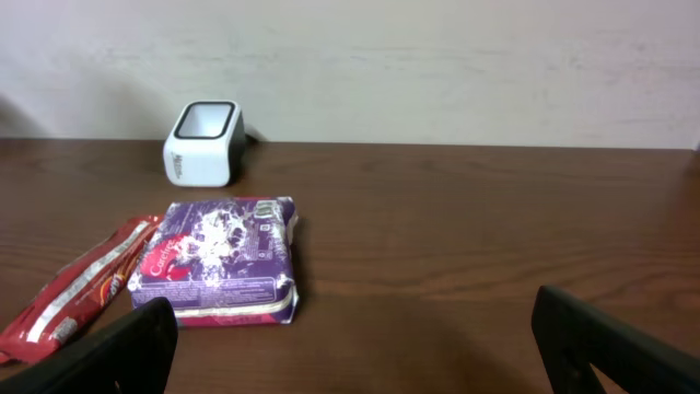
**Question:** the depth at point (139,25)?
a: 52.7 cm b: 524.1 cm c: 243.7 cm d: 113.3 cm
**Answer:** a

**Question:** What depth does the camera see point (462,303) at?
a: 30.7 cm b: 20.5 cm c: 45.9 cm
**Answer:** a

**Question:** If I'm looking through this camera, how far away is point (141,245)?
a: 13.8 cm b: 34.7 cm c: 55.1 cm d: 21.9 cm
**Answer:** b

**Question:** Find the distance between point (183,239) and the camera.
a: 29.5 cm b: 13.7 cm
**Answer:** a

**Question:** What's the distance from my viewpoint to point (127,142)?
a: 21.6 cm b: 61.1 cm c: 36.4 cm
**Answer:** b

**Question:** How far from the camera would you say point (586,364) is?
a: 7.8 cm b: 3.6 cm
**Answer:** a

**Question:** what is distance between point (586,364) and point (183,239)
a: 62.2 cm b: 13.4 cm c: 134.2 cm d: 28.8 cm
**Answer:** d

